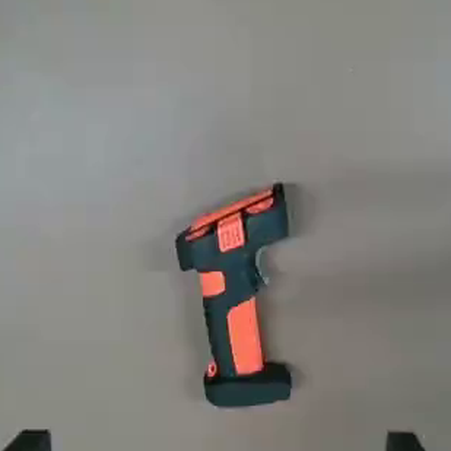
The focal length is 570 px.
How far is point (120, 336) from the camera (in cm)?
53.4
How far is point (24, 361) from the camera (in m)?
0.537
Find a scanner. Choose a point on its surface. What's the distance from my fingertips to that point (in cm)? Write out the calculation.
Where the fingertips would meet: at (222, 440), depth ≈ 15.6 cm
Scanner: at (234, 295), depth ≈ 49.5 cm
Ahead = object depth - fingertip depth = 49.5 - 15.6 = 33.9 cm
Right of the fingertips ≈ -0.7 cm
Down from the fingertips ≈ -1.6 cm
Total distance = sqrt(ahead^2 + right^2 + down^2) = sqrt(33.9^2 + (-0.7)^2 + (-1.6)^2) = 33.9 cm
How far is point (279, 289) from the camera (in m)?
0.527
